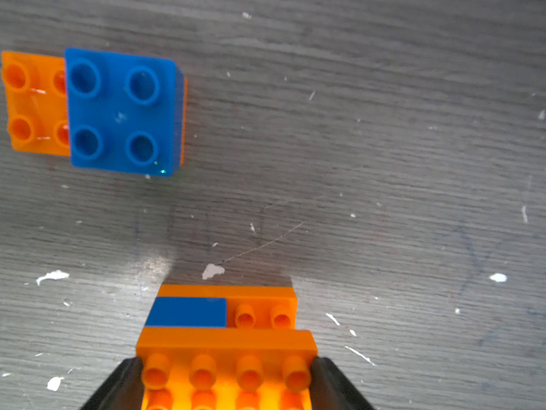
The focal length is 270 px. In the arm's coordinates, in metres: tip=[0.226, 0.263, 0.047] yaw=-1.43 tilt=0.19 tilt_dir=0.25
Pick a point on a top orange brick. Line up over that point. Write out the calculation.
Top orange brick: pixel (227, 395)
Going straight down, the gripper lands at: (238, 369)
Offset right in the picture ≈ -0.003 m
Offset up in the picture ≈ -0.006 m
Picture right, in the arm's axes = (cos(yaw), sin(yaw)) = (cos(-1.43), sin(-1.43)) = (0.140, -0.990)
Picture up, in the arm's axes = (-sin(yaw), cos(yaw)) = (0.990, 0.140)
Move = offset right × picture right + offset up × picture up = -0.003 × (0.140, -0.990) + (-0.006) × (0.990, 0.140) = (-0.006, 0.002) m
Goal = tip + move = (0.226, 0.263) + (-0.006, 0.002) = (0.220, 0.265) m
Length of the move = √((-0.006)² + 0.002²) = 0.006 m
Lined up before moving (within 0.02 m)? 0.006 < 0.02, so yes
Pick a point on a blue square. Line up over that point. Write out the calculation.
Blue square: pixel (120, 110)
Going straight down, the gripper lands at: (238, 369)
Offset right in the picture ≈ -0.035 m
Offset up in the picture ≈ 0.080 m
Picture right, in the arm's axes = (cos(yaw), sin(yaw)) = (cos(-1.43), sin(-1.43)) = (0.140, -0.990)
Picture up, in the arm's axes = (-sin(yaw), cos(yaw)) = (0.990, 0.140)
Move = offset right × picture right + offset up × picture up = -0.035 × (0.140, -0.990) + 0.080 × (0.990, 0.140) = (0.074, 0.046) m
Goal = tip + move = (0.226, 0.263) + (0.074, 0.046) = (0.300, 0.309) m
Length of the move = √(0.074² + 0.046²) = 0.087 m
Lined up before moving (within 0.02 m)? 0.087 ≥ 0.02, so no
